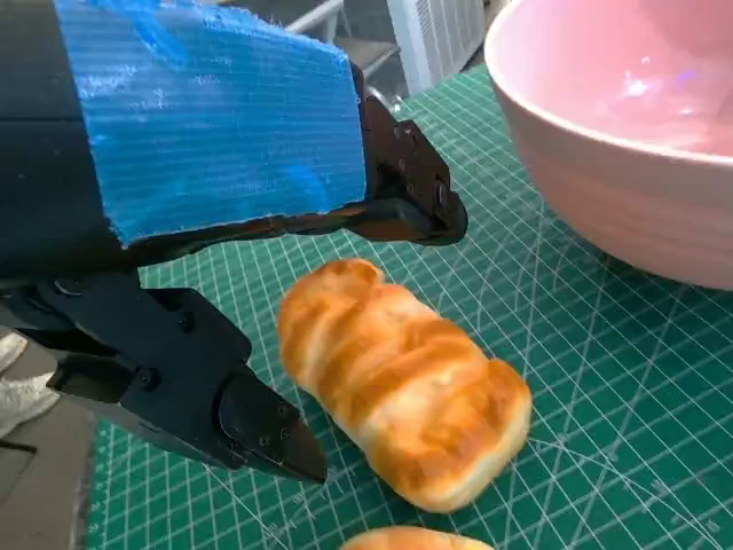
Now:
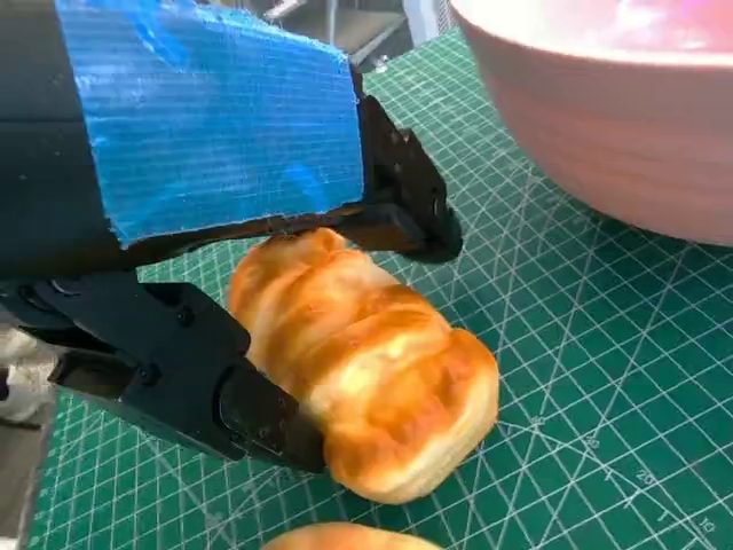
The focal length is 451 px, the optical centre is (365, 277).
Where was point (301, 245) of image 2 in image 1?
[345, 279]
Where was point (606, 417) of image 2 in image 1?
[622, 434]
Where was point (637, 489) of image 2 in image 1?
[652, 496]
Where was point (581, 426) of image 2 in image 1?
[600, 442]
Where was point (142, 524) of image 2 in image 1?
[197, 534]
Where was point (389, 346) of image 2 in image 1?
[439, 375]
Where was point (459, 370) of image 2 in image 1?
[502, 395]
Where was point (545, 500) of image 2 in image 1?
[573, 506]
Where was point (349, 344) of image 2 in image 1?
[402, 372]
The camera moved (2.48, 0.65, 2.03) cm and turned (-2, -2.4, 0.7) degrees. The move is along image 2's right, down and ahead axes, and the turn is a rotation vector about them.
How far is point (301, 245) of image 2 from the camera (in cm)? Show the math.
Same point in image 1: (345, 279)
Lens distortion: small
With the camera's turn undone = (345, 279) rotated by (2, 2.4, -0.7) degrees = (364, 263)
Parallax in x = 364 − 301 = 63 px
Pixels from centre = 364 − 365 = -1 px
Depth = (focal length × move right − pixels from centre × move ahead) / parallax = (451 × 2.48 − (-1) × 2.03) / 63 = (1118.48 − (-2.03)) / 63 = 1120.51 / 63 = 17.8 cm
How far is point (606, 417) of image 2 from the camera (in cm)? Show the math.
Same point in image 1: (622, 434)
Lens distortion: small
With the camera's turn undone = (622, 434) rotated by (2, 2.4, -0.7) degrees = (646, 417)
Parallax in x = 646 − 606 = 40 px
Pixels from centre = 646 − 365 = 281 px
Depth = (focal length × move right − pixels from centre × move ahead) / parallax = (451 × 2.48 − 281 × 2.03) / 40 = (1118.48 − 570.43) / 40 = 548.05 / 40 = 13.7 cm
